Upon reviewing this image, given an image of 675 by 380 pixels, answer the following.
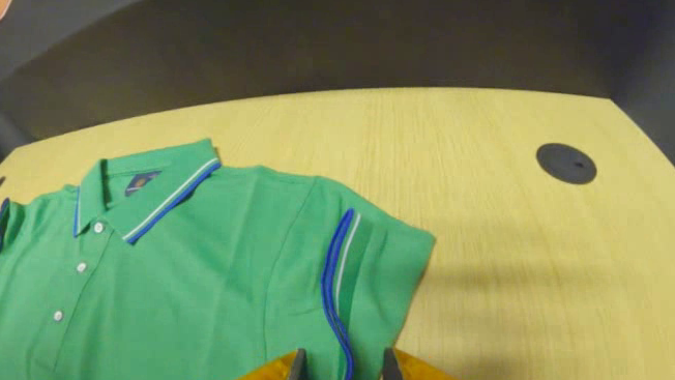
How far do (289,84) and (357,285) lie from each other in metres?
0.274

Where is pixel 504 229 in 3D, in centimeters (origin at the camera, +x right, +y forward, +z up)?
(10.2, 18.2, -2.6)

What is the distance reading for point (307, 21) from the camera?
11.09 inches

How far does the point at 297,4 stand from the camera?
26.6cm

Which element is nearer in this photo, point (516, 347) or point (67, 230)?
point (516, 347)

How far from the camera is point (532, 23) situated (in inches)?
9.54

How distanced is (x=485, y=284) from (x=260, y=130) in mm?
246

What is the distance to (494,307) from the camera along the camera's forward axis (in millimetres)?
145

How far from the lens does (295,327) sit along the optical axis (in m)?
0.153

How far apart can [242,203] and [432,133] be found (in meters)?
0.166

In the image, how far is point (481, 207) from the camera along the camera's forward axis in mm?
199

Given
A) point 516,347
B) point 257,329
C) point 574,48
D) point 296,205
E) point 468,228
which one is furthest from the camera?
point 574,48

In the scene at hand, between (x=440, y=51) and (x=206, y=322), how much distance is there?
32.7 cm

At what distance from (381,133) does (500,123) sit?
0.112m

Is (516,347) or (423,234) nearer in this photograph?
(516,347)

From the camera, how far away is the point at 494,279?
0.519 ft

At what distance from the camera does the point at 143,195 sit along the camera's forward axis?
0.797 feet

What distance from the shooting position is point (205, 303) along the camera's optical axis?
16.2 centimetres

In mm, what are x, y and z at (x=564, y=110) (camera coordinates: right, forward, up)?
(240, 281, 101)

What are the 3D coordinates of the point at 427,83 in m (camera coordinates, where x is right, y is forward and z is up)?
(0.096, 0.332, 0.132)

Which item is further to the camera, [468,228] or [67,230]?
[67,230]

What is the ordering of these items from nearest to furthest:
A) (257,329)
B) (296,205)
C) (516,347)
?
(516,347) < (257,329) < (296,205)

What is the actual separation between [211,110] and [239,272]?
0.265 meters
